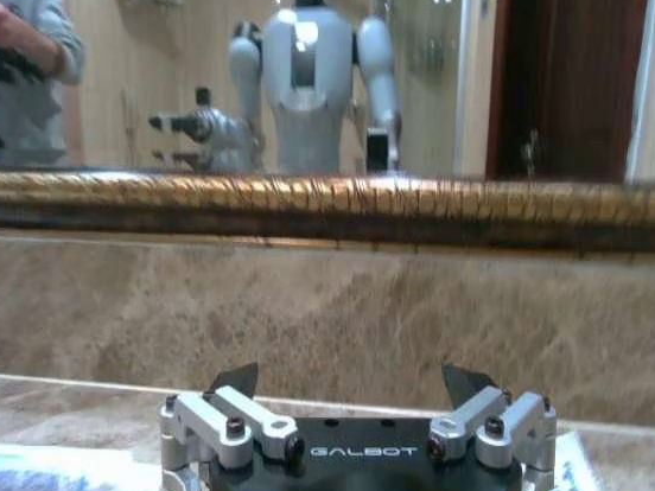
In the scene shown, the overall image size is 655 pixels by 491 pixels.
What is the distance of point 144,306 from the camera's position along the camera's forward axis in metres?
0.409

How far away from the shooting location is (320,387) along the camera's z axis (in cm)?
40.0

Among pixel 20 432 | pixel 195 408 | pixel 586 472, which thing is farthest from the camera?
pixel 20 432

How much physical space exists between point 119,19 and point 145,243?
1795mm

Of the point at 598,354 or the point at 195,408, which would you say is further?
the point at 598,354

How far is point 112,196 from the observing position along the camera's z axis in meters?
0.383

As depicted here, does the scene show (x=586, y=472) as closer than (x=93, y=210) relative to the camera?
Yes

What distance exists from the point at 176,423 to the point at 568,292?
1.169 feet

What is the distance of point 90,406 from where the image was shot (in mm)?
396

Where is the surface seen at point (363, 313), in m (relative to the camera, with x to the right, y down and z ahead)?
(0.036, 0.051, 0.385)

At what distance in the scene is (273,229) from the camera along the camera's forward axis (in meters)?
0.382

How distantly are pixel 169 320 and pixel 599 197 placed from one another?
1.384 ft

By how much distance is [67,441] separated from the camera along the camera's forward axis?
13.77 inches

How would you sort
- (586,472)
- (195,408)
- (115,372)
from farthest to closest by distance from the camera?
(115,372) > (586,472) > (195,408)

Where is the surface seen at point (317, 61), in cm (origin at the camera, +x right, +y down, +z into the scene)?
(-2.8, -38.8, 108.5)

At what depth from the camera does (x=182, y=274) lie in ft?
1.312

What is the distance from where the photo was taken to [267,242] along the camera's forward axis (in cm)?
38.6

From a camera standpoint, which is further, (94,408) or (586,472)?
(94,408)

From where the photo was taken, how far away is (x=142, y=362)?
418 millimetres

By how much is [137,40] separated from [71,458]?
1.985m

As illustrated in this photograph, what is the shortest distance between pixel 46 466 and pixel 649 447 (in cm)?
49.8

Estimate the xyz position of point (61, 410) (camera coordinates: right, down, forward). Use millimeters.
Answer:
(-269, 126, 388)

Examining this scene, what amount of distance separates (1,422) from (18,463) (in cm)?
14.5
